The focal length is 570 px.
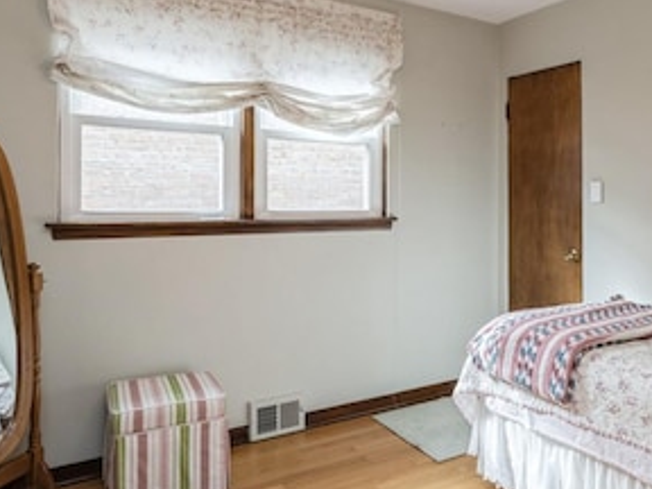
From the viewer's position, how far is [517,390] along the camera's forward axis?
7.54 ft

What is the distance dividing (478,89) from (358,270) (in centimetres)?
147

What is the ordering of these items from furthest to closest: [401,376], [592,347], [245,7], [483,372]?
[401,376] → [245,7] → [483,372] → [592,347]

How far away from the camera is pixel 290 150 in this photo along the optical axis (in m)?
3.18

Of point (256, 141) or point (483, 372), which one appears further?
point (256, 141)

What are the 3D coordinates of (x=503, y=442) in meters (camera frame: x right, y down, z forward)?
(0.79, 0.86, 2.46)

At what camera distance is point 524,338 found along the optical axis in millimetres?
2272

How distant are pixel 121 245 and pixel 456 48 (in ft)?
7.60

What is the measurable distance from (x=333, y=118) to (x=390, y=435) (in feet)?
5.77

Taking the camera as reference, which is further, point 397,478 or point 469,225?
point 469,225

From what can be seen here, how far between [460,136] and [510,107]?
409 mm

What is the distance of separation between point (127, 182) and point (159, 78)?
1.67 ft

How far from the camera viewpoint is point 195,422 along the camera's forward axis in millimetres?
2532

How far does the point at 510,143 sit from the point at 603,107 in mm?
733

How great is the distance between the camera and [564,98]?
3.26m

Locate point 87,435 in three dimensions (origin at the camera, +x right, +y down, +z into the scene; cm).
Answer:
(-104, 85, 281)

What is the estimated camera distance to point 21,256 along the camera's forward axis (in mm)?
2436

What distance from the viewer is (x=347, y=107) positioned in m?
3.20

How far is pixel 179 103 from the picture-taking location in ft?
9.19

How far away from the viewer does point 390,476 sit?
106 inches

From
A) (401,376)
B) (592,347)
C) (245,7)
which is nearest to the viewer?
(592,347)

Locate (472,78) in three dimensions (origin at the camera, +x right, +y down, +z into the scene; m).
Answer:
(0.99, -1.10, 3.66)
